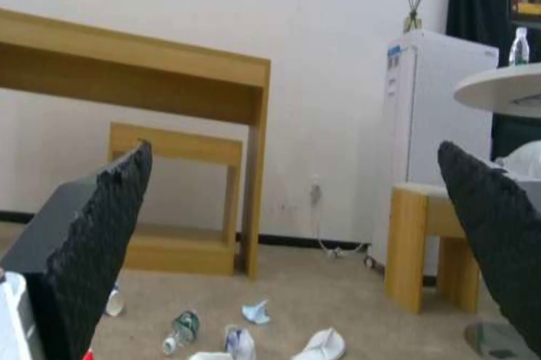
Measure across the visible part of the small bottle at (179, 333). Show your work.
Physical size ≈ 14.1 cm
Opposite edges: (162, 347), (198, 318)
Size in pixels = √((198 − 162)² + (347 − 318)²) = 46 px
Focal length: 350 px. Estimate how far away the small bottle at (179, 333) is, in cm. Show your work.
Distance from the camera = focal length × physical size ÷ size in pixels = 350 × 14.1 ÷ 46 = 107.3 cm
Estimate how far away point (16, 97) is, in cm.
204.7
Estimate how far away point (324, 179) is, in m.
2.449
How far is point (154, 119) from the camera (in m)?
2.217
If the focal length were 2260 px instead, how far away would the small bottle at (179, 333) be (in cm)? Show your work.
Distance from the camera = focal length × physical size ÷ size in pixels = 2260 × 14.1 ÷ 46 = 692.7 cm
